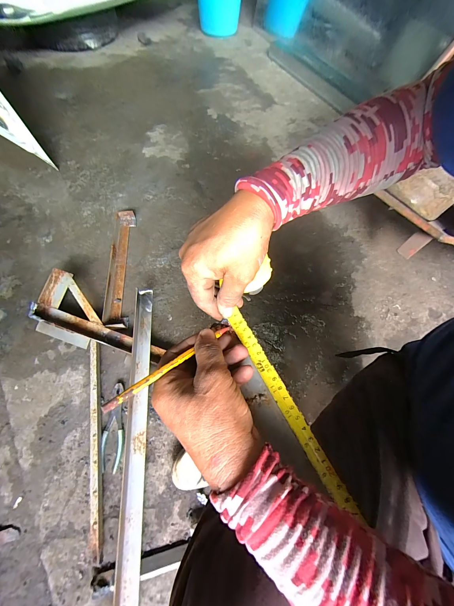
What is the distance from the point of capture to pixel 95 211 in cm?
99.2

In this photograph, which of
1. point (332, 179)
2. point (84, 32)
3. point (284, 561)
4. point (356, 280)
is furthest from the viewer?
point (84, 32)

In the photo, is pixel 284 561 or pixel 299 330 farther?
pixel 299 330

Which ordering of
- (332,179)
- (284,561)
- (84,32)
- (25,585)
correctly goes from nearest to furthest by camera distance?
(284,561) < (332,179) < (25,585) < (84,32)

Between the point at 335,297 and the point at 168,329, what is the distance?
563 mm

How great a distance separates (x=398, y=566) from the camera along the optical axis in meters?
0.139

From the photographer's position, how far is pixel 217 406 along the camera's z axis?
0.183m

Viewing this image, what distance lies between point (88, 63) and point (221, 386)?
102.61 inches

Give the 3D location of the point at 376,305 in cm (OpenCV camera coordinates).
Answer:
(50.7, 1.0, 82.5)

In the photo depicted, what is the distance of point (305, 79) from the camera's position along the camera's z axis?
148.3 centimetres

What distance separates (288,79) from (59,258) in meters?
1.638

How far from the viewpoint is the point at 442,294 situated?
85.9 cm

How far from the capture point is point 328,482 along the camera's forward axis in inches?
8.16

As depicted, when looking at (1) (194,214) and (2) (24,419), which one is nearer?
(2) (24,419)

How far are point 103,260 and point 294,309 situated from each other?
2.262 feet

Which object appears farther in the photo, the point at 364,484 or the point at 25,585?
the point at 25,585

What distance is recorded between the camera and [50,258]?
87.1 cm

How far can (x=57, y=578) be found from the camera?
50.5 cm

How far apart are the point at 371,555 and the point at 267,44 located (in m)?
2.523

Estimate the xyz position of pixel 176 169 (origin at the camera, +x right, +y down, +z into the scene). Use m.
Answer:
(-0.233, -0.619, 1.134)

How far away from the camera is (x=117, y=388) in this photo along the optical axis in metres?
0.659

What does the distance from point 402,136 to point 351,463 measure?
0.337 m

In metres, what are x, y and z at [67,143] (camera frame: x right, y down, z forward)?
(-0.815, -0.811, 1.244)
